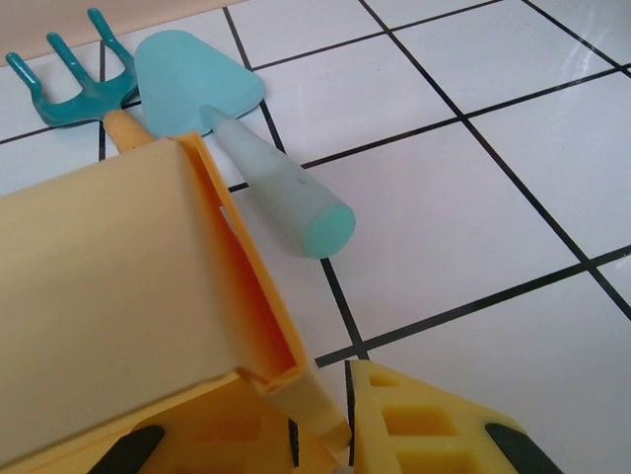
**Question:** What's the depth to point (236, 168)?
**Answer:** The camera sees point (236, 168) at a depth of 21 centimetres.

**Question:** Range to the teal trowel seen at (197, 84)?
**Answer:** The camera sees the teal trowel seen at (197, 84) at a depth of 24 centimetres.

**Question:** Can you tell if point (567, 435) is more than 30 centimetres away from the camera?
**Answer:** no

